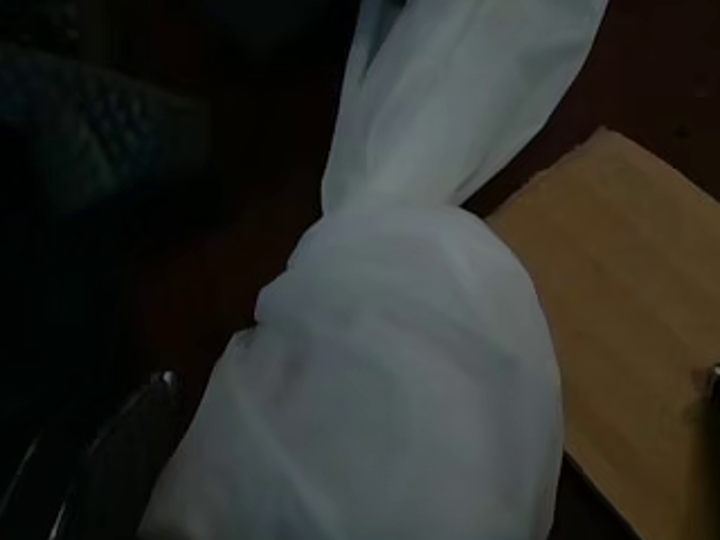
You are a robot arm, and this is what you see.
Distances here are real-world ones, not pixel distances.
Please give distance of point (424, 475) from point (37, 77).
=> 3in
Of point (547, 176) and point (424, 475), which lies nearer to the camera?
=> point (424, 475)
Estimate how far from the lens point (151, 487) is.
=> 4in
